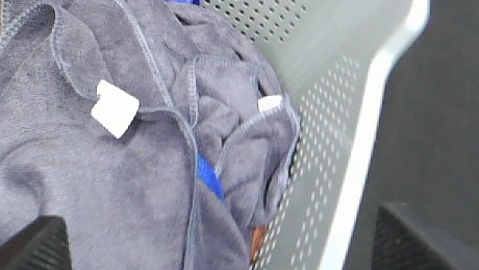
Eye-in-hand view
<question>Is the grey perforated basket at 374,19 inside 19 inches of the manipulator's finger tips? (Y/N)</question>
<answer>Y.</answer>
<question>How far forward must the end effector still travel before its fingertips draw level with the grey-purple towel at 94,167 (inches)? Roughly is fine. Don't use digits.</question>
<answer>Seven inches.</answer>
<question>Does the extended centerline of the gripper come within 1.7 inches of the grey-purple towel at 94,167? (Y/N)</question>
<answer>N.</answer>
